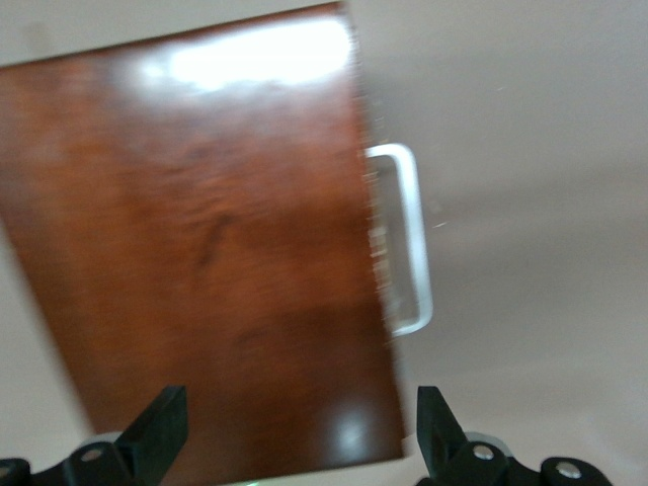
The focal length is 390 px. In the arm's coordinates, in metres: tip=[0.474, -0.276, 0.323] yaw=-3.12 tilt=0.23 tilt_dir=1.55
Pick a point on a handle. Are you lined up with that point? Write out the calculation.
Handle: at (412, 210)
Going straight down, the gripper lands at: (313, 281)
Error right in the image ≈ 0.110 m
Error up in the image ≈ 0.003 m
Image right, in the arm's axes = (cos(yaw), sin(yaw)) = (cos(-3.12), sin(-3.12)) = (-1.000, -0.022)
Image up, in the arm's axes = (-sin(yaw), cos(yaw)) = (0.022, -1.000)
Move = error right · image right + error up · image up = 0.110 · (-1.000, -0.022) + 0.003 · (0.022, -1.000) = (-0.110, -0.005) m
Target = tip + move = (0.474, -0.276) + (-0.110, -0.005) = (0.364, -0.281) m
Length of the move = √((-0.110)² + (-0.005)²) = 0.110 m
Lined up (within 0.02 m)? 0.110 ≥ 0.02, so no
